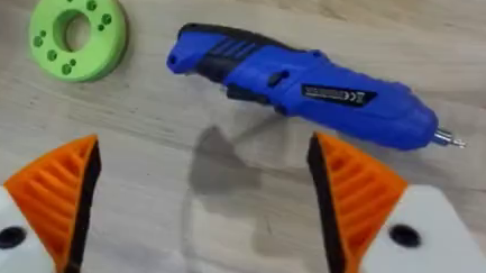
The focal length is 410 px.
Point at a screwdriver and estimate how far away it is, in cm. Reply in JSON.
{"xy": [280, 76], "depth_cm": 28.9}
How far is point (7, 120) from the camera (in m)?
0.398
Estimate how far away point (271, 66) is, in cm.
29.2
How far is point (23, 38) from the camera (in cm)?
39.3
